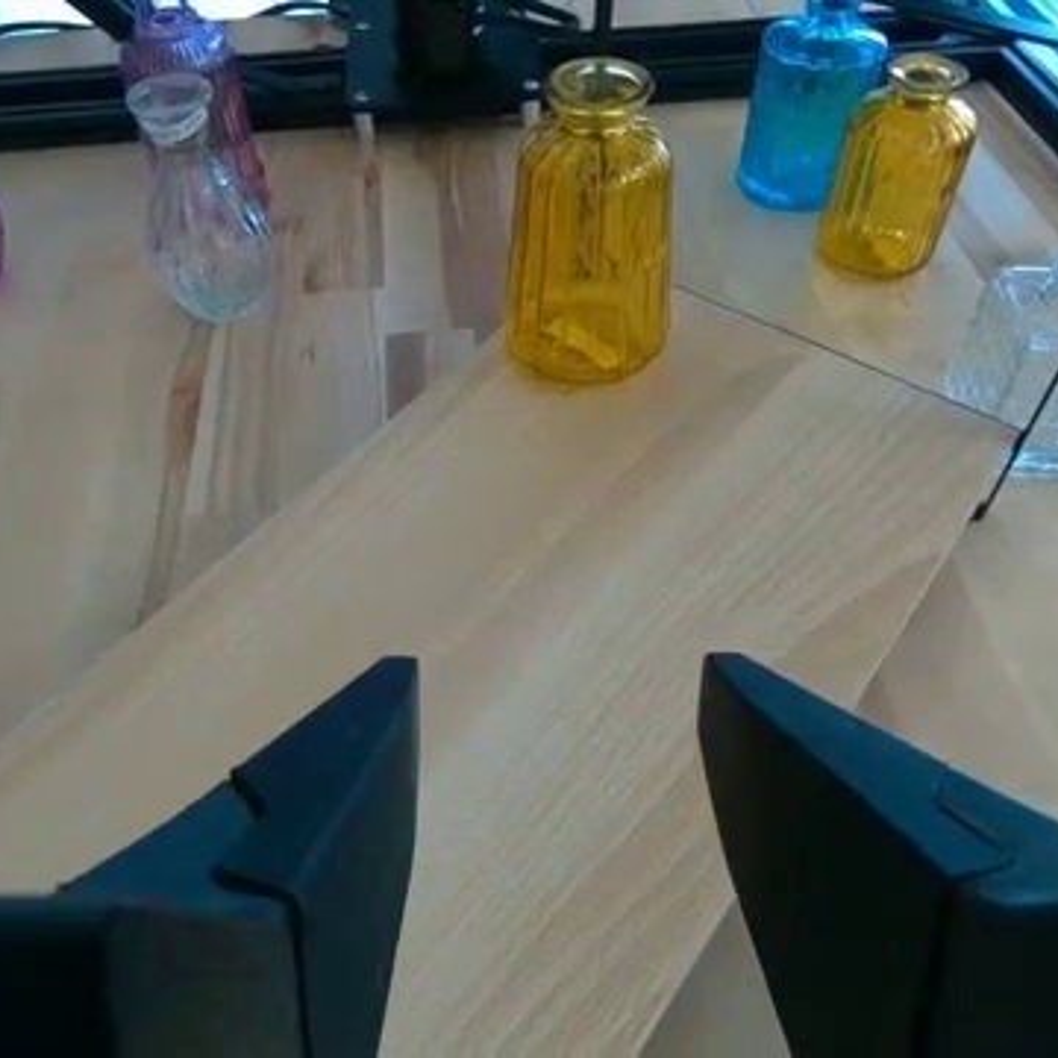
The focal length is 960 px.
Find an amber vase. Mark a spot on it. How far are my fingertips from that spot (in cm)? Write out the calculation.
Where the fingertips would meet: at (570, 695), depth ≈ 10.9 cm
Amber vase: at (592, 221), depth ≈ 33.6 cm
Ahead = object depth - fingertip depth = 33.6 - 10.9 = 22.7 cm
Right of the fingertips ≈ 3.0 cm
Down from the fingertips ≈ -12.7 cm
Total distance = √(ahead² + right² + down²) = √(22.7² + 3.0² + (-12.7)²) = 26.2 cm
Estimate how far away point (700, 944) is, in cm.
24.5
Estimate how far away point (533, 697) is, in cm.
29.5
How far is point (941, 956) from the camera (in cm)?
6.1
